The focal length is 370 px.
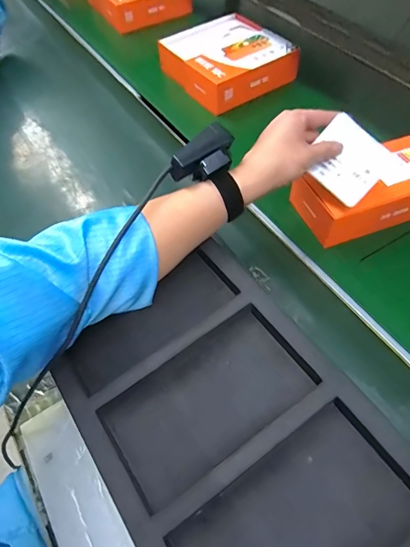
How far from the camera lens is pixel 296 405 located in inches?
12.27

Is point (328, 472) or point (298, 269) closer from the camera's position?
point (328, 472)

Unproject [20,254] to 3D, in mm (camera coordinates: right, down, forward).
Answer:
(-157, -16, 315)

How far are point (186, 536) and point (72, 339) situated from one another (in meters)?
0.192

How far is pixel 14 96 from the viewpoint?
30.73 inches

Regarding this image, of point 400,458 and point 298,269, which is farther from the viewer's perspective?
point 298,269

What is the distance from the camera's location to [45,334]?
29.4cm

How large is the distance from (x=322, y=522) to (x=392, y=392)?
0.527 feet

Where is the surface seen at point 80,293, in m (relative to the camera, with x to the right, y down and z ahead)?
(-0.112, 0.019, 0.330)

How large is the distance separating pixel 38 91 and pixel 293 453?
837mm

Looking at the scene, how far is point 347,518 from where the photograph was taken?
0.272 meters

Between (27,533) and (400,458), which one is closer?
(400,458)

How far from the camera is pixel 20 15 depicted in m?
0.863

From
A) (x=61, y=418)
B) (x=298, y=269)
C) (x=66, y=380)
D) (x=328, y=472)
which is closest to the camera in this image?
(x=328, y=472)

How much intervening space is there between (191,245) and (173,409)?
0.167 metres

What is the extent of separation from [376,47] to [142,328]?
31.55 inches

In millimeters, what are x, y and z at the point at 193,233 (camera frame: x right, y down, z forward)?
(-12, -41, 384)

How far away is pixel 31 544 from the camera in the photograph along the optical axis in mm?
394

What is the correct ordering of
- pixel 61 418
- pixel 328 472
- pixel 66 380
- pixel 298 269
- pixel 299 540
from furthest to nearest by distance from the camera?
pixel 298 269 → pixel 61 418 → pixel 66 380 → pixel 328 472 → pixel 299 540

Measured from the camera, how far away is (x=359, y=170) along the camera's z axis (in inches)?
16.87

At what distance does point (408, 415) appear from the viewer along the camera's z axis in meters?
0.362

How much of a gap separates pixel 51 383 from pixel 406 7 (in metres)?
1.510

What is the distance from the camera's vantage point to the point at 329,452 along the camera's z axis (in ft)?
1.001
